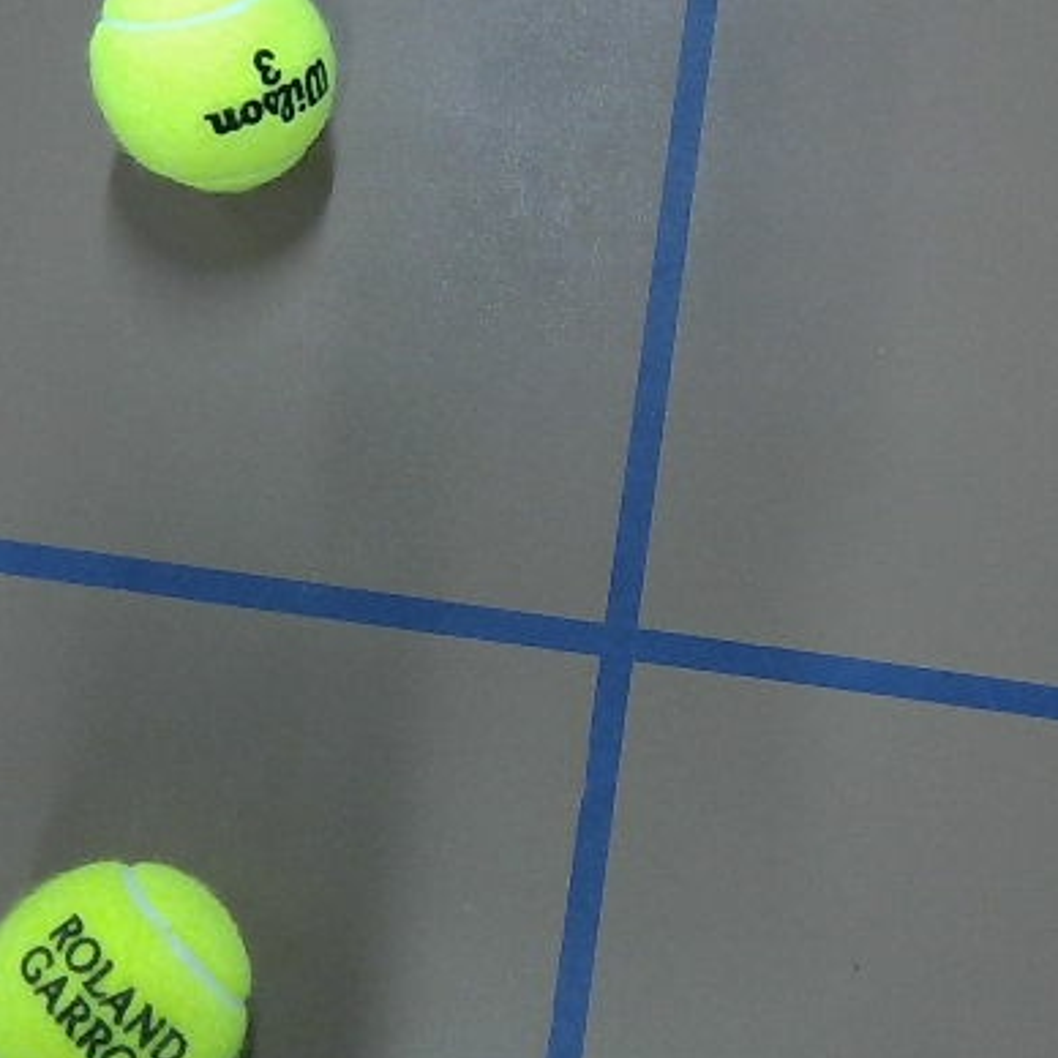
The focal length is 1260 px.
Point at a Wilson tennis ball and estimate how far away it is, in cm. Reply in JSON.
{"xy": [211, 42], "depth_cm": 34.2}
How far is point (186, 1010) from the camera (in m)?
0.306
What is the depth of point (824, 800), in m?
0.380
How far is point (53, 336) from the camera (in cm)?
39.0
